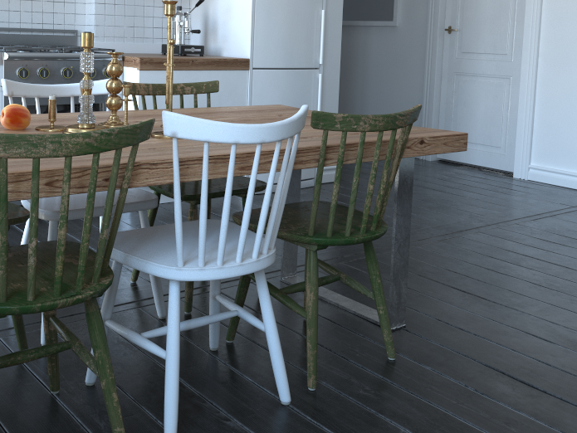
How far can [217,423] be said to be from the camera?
2029mm

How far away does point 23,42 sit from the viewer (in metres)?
4.36

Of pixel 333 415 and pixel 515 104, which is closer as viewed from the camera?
pixel 333 415

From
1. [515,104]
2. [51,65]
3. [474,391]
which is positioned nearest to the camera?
[474,391]

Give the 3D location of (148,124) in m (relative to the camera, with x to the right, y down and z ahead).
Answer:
(-0.32, -0.21, 1.65)

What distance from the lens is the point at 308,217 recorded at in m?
2.41

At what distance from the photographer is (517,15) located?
18.4 ft

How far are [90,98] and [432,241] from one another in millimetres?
2230

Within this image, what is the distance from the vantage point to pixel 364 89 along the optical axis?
685 cm

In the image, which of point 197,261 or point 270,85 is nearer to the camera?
point 197,261

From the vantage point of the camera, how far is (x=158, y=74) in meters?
4.10

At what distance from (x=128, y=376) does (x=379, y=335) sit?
896 millimetres

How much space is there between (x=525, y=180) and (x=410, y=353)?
11.5 feet

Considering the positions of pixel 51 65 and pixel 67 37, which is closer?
pixel 51 65

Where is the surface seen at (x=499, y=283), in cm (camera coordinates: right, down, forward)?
(90, 28, 328)

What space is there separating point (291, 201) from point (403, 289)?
2.07 feet

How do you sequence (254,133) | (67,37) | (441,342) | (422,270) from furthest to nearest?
(67,37) > (422,270) > (441,342) > (254,133)

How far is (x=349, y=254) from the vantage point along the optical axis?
3.56 metres

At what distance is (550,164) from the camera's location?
5.54 m

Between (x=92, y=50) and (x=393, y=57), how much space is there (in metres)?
3.26

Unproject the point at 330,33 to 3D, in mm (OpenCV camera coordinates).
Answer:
(291, -1265, 4975)

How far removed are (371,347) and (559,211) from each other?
103 inches

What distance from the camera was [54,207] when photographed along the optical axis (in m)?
2.38
